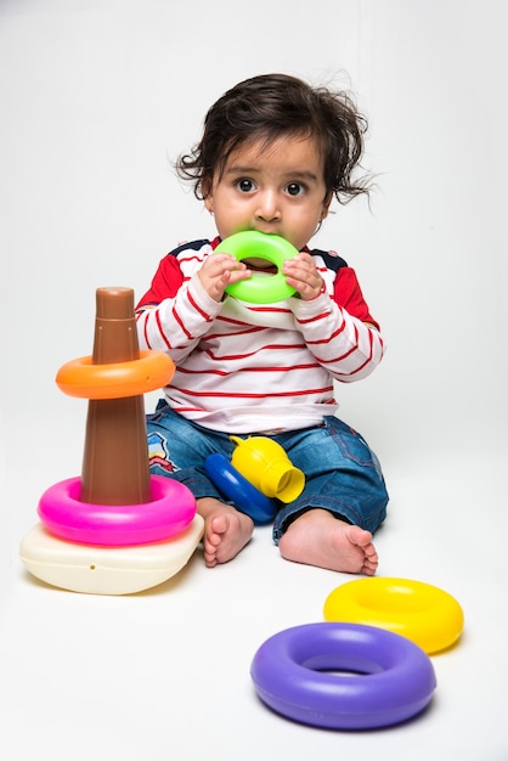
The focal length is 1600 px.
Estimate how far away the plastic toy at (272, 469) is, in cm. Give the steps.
Edges: (230, 437), (297, 498)
Actual span ≈ 7.7 cm
Apparent span = √((297 − 230)² + (498 − 437)²) = 91 px
Depth = focal length × actual span ÷ apparent span = 1600 × 7.7 ÷ 91 = 135.4 cm
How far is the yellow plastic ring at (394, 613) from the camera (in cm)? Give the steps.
Edges: (333, 589), (463, 632)
Actual span ≈ 9.7 cm
Apparent span = √((463 − 333)² + (632 − 589)²) = 137 px
Depth = focal length × actual span ÷ apparent span = 1600 × 9.7 ÷ 137 = 113.3 cm
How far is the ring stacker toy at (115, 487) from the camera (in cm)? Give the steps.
Edges: (133, 291), (71, 592)
Actual span ≈ 23.3 cm
Apparent span = √((133 − 71)² + (592 − 291)²) = 307 px
Depth = focal length × actual span ÷ apparent span = 1600 × 23.3 ÷ 307 = 121.4 cm
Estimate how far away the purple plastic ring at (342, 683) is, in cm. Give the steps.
Edges: (250, 672), (436, 680)
Actual span ≈ 11.9 cm
Apparent span = √((436 − 250)² + (680 − 672)²) = 186 px
Depth = focal length × actual span ÷ apparent span = 1600 × 11.9 ÷ 186 = 102.4 cm
